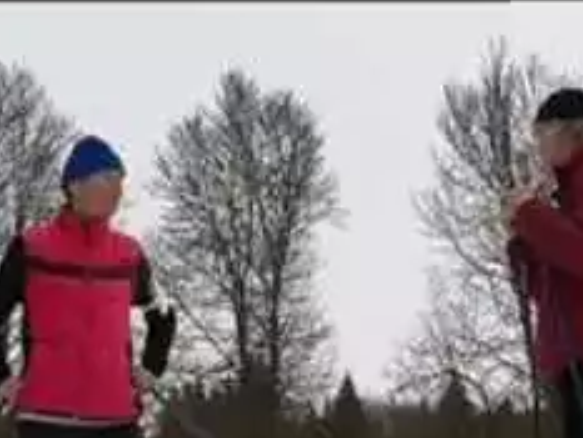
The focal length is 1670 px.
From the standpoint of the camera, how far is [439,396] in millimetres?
15162

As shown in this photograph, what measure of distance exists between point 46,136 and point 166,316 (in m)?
11.3

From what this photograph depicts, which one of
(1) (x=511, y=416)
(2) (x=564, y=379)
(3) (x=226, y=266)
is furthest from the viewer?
(3) (x=226, y=266)

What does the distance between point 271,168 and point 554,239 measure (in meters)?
13.4

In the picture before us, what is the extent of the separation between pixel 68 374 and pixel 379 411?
38.3ft

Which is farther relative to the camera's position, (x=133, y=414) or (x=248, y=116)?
(x=248, y=116)

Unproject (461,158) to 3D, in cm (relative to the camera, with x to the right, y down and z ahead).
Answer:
(148, -52, 1460)

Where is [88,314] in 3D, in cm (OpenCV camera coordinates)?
(-45, 21, 375)

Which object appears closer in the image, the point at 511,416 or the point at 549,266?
the point at 549,266

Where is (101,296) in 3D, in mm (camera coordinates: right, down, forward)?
(-430, 175, 3776)

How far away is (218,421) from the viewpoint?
40.8 feet

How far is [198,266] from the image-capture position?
51.1 ft

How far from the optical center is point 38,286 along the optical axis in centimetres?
374

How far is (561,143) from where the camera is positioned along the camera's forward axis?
11.1 ft

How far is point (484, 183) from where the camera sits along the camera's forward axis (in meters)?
13.9

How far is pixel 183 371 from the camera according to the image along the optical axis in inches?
452

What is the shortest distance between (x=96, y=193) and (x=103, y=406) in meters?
0.48

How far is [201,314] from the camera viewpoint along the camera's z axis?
15.2 metres

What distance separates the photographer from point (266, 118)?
1647cm

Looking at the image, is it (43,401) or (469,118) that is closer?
(43,401)

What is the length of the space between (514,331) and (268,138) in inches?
132

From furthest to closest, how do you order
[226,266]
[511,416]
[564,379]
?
[226,266] → [511,416] → [564,379]

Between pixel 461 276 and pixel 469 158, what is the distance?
1.22 metres
